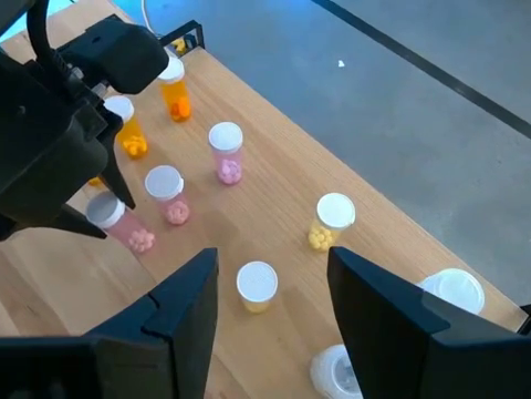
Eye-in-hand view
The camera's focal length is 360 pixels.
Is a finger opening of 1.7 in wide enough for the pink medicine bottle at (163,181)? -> yes
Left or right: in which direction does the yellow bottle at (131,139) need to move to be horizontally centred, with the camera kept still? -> right
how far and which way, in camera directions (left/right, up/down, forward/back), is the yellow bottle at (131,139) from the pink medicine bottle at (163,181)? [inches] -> left 1.7 / up 1.6 / forward 2.6
